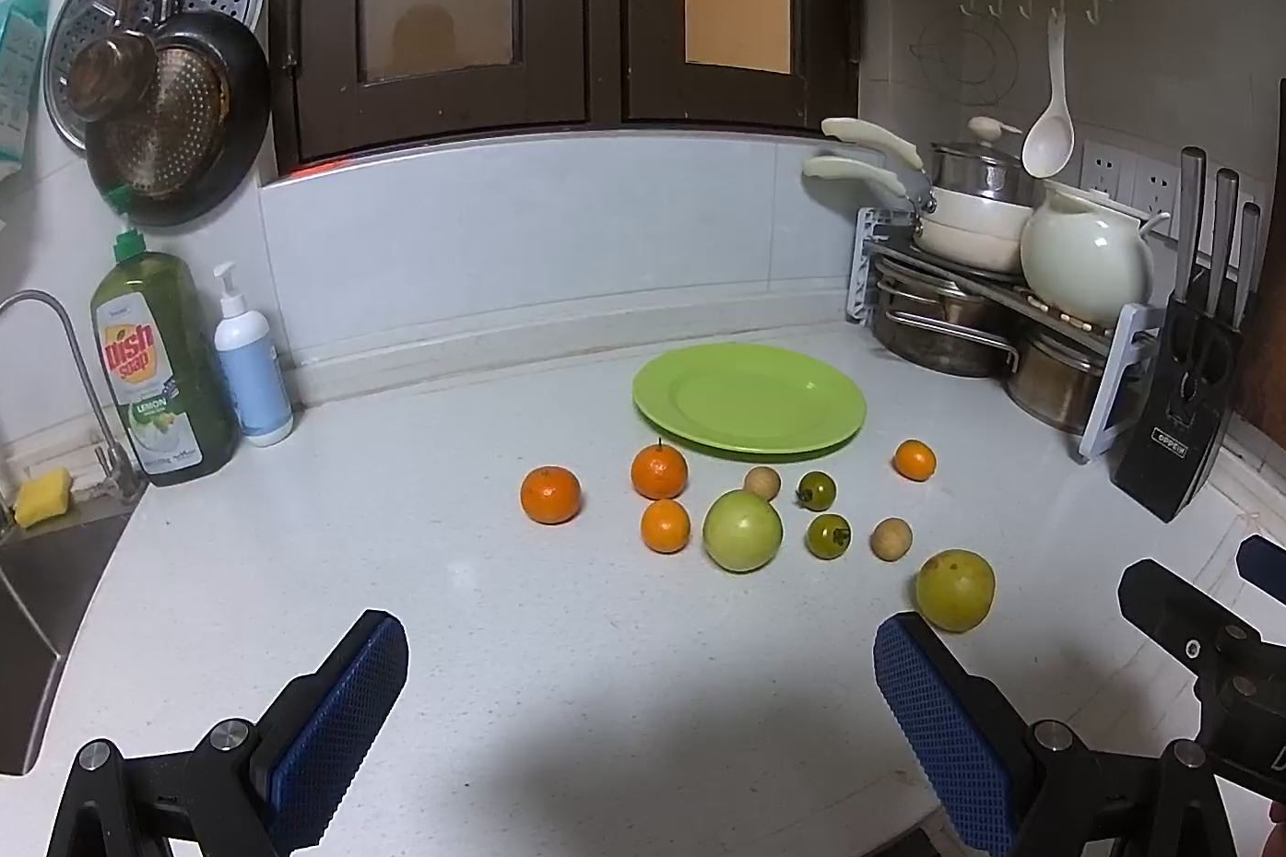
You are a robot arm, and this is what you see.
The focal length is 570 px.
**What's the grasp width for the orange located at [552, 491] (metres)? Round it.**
Approx. 0.04 metres.

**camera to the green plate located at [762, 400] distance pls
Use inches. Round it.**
Approx. 21 inches.

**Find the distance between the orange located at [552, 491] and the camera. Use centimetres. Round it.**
Approx. 38 centimetres.

